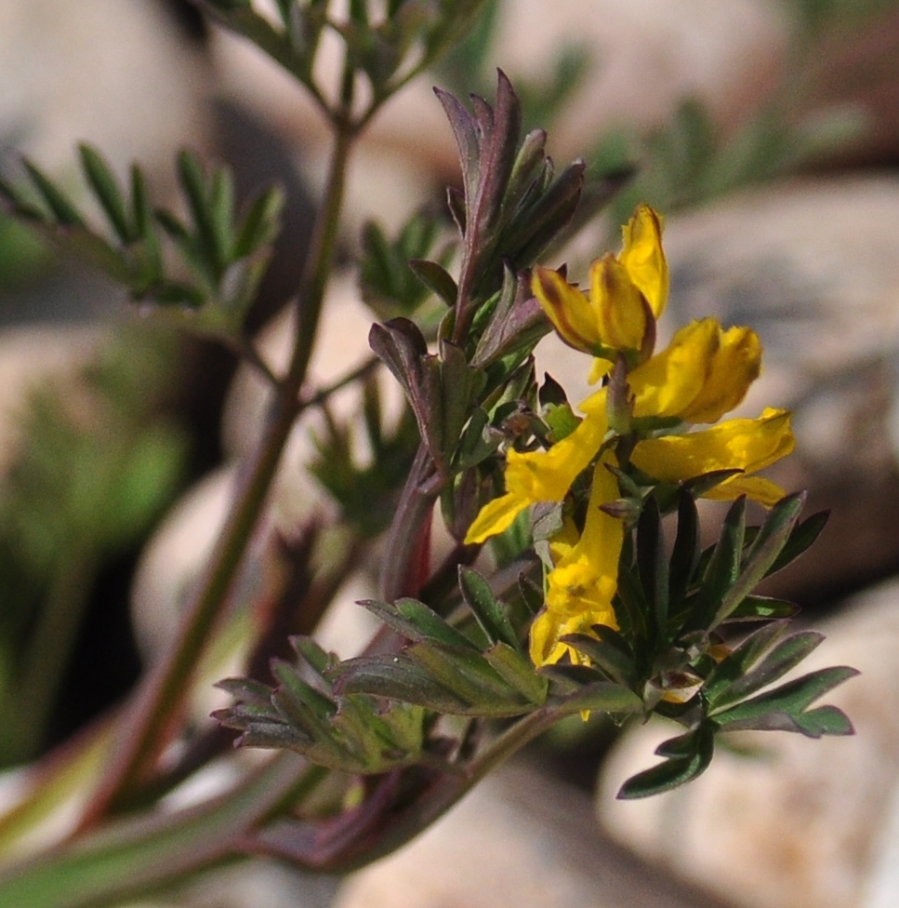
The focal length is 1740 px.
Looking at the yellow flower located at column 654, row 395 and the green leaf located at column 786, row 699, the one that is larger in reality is the yellow flower.
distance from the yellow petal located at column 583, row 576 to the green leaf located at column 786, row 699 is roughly 2 centimeters
